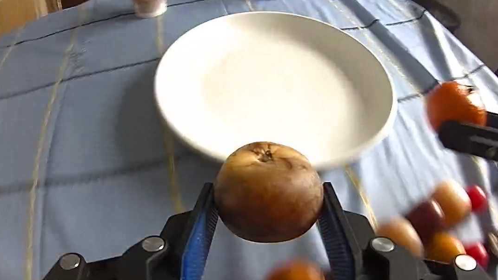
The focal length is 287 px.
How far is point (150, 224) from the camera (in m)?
0.213
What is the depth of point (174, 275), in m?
0.064
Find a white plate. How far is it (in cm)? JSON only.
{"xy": [271, 74], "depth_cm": 34.1}
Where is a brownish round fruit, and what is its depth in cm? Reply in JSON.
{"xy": [269, 192], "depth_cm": 9.7}
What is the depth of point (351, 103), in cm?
31.5
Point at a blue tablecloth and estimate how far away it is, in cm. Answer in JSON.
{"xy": [38, 139], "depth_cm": 25.2}
